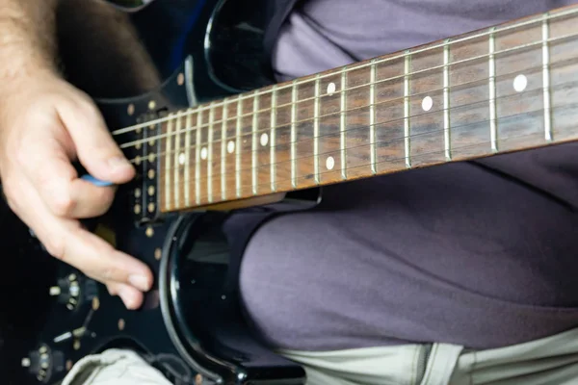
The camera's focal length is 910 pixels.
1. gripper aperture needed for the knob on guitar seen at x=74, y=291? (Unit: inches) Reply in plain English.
The true width of the knob on guitar seen at x=74, y=291 is 1.1 in.
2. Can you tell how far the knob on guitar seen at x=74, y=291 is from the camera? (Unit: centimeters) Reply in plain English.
Measured from the camera, the knob on guitar seen at x=74, y=291 is 50.9 cm away.
